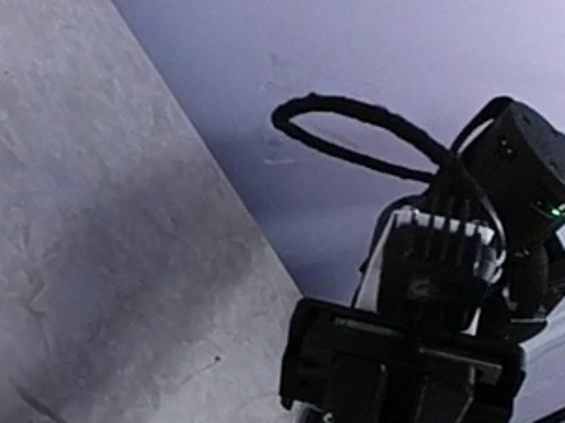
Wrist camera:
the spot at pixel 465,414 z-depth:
26.2 centimetres.
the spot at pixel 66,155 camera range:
45.1 centimetres.
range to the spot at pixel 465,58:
70.4 centimetres.
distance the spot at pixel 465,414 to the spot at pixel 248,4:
58.2 centimetres.
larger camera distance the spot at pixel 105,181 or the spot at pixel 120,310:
The spot at pixel 105,181.
